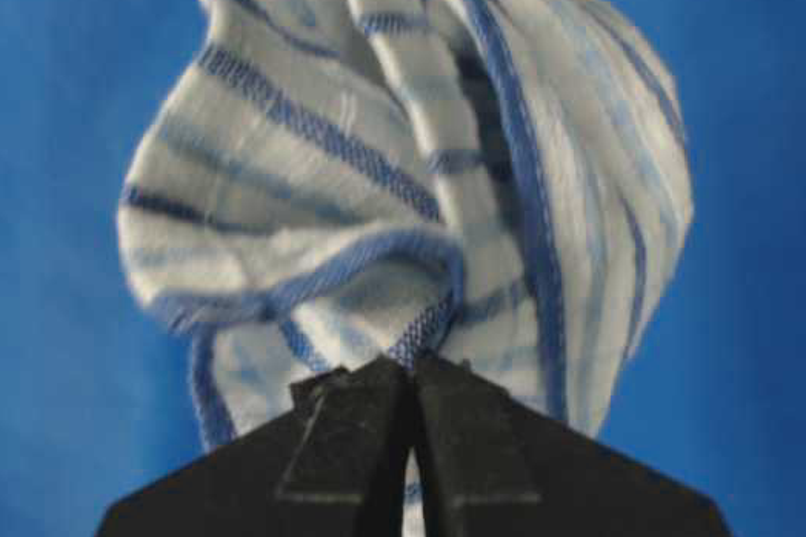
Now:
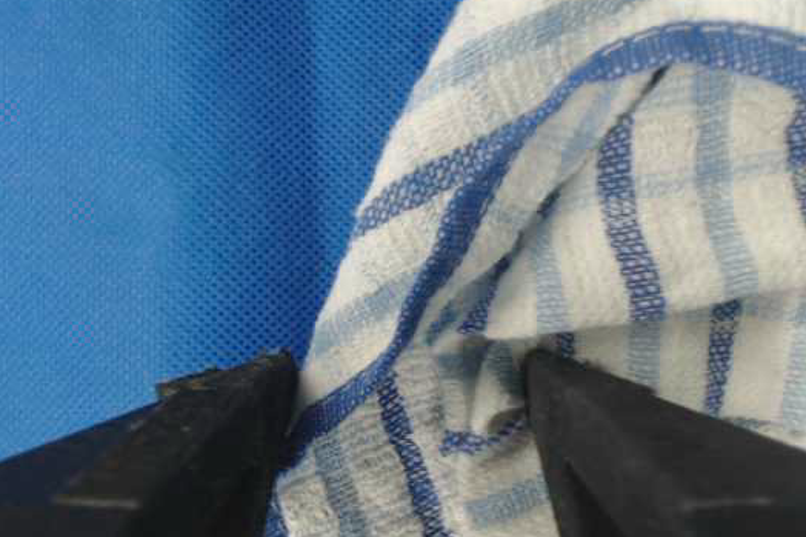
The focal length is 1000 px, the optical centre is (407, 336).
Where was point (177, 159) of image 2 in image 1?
[143, 365]
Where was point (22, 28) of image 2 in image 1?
[74, 304]
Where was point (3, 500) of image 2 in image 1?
on the gripper
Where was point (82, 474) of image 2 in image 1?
on the gripper
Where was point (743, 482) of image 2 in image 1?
on the gripper
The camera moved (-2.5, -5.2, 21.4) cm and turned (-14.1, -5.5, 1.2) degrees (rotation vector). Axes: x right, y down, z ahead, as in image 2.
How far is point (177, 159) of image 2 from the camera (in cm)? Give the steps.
In image 1: (143, 365)
Lens distortion: small
With the camera's turn undone = (143, 365) rotated by (14.1, 5.5, -1.2) degrees = (237, 122)
Parallax in x = 237 - 177 = 60 px
Pixels from centre = 237 - 407 = -170 px
Depth = (focal length * move right - pixels from centre * move ahead) / parallax = (1000 * (-2.5) - (-170) * 21.4) / 60 = (-2500 - (-3638)) / 60 = 1138 / 60 = 19.0 cm
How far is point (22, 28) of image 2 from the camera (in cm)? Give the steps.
In image 1: (74, 304)
Lens distortion: small
With the camera's turn undone = (74, 304) rotated by (14.1, 5.5, -1.2) degrees = (164, 61)
Parallax in x = 164 - 22 = 142 px
Pixels from centre = 164 - 407 = -243 px
Depth = (focal length * move right - pixels from centre * move ahead) / parallax = (1000 * (-2.5) - (-243) * 21.4) / 142 = (-2500 - (-5200.2)) / 142 = 2700.2 / 142 = 19.0 cm
